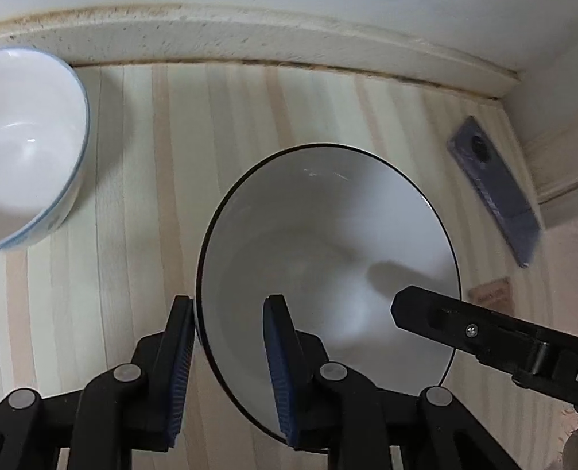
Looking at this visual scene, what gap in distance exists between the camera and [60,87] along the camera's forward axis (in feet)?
0.532

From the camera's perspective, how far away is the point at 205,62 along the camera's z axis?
0.251 meters

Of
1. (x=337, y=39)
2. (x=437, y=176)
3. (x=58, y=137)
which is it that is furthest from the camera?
(x=437, y=176)

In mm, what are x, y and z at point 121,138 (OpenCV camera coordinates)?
(-112, -65, 212)

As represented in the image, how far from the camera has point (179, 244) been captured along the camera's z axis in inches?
8.31

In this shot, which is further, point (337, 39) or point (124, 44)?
point (337, 39)

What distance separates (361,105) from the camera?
29.6cm

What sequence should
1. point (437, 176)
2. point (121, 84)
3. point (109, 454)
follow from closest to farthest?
point (109, 454) → point (121, 84) → point (437, 176)

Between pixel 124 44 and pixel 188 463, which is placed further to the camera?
pixel 124 44

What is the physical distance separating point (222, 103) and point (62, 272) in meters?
0.165

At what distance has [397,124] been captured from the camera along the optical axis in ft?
1.006

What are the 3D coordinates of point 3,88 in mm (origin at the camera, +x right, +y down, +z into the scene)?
(-178, -93, 154)

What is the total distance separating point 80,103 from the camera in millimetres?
155

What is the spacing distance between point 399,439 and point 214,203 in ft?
0.611

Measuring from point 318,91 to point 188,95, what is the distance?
11.1 centimetres

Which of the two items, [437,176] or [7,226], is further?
[437,176]

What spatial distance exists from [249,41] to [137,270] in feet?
0.641

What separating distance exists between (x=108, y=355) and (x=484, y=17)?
426mm

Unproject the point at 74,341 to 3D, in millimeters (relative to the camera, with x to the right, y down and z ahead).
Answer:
(-123, 66, 173)

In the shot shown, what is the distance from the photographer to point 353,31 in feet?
0.875

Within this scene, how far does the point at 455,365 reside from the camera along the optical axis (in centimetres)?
26.9

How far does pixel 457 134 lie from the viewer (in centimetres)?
33.2

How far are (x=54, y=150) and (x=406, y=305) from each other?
231 millimetres
